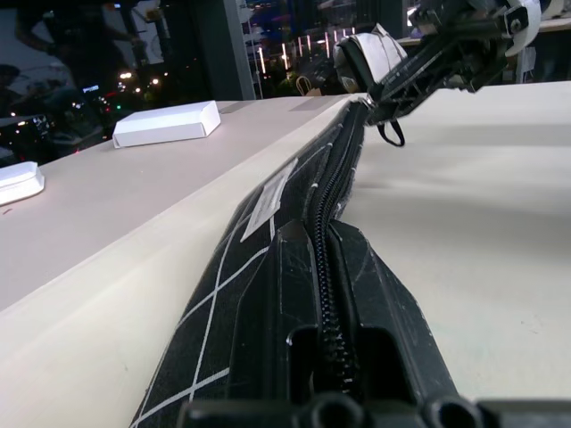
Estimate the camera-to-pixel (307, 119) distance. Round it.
Around 58cm.
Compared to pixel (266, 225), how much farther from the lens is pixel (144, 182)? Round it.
Around 29cm.
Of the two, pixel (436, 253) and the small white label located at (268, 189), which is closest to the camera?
The small white label located at (268, 189).
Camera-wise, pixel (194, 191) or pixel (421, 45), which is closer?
Pixel (421, 45).
